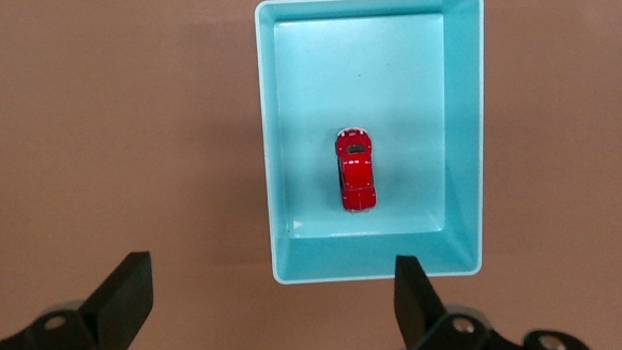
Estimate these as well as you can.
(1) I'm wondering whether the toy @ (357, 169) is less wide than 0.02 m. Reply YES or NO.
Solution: NO.
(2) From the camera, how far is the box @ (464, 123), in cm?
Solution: Around 49.7 cm.
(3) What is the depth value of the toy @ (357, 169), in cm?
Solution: Around 51.7 cm.
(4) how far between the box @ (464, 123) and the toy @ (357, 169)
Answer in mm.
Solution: Around 140 mm.
